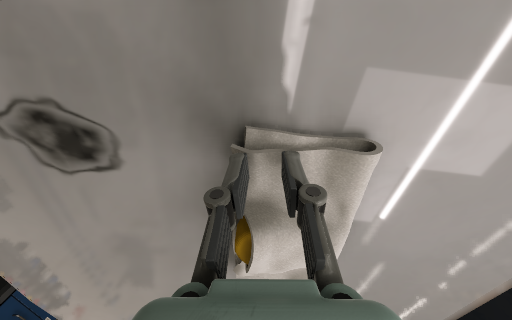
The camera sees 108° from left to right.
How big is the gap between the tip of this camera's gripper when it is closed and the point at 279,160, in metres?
0.028

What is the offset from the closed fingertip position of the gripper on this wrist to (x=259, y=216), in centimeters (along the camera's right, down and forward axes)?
(-0.3, 4.0, 3.5)

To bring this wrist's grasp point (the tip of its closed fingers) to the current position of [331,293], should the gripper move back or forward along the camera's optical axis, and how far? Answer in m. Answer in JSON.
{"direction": "back", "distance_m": 0.077}

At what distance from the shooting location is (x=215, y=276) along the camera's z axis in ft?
0.246

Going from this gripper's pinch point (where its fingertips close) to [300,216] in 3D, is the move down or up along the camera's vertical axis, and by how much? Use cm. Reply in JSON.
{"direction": "down", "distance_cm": 2.0}

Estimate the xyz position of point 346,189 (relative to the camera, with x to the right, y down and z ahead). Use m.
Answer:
(0.079, 0.026, 0.162)

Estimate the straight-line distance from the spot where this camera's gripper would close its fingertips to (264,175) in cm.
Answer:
3.1

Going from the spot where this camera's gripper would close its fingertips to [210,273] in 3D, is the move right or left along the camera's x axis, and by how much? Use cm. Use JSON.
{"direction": "left", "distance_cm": 2.5}

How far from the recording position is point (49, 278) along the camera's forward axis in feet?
1.013

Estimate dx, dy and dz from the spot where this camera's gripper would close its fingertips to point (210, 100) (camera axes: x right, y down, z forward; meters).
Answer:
(-0.042, -0.058, 0.009)

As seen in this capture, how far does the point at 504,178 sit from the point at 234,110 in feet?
0.830

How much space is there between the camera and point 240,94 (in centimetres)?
14.1

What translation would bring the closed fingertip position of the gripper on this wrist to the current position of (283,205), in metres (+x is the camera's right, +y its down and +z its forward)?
(0.021, 0.034, 0.050)

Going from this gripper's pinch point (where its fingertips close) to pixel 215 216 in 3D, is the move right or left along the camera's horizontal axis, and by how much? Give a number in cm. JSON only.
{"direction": "left", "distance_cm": 2.6}

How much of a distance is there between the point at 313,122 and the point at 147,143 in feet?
0.477

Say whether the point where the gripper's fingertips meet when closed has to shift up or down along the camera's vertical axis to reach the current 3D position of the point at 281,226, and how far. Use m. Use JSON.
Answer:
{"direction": "down", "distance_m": 0.048}

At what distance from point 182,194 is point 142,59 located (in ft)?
0.414

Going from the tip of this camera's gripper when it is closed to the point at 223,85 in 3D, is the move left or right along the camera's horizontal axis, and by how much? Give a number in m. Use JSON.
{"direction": "left", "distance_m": 0.031}

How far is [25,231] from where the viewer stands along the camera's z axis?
0.243 metres

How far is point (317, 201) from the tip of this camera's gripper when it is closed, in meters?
0.050
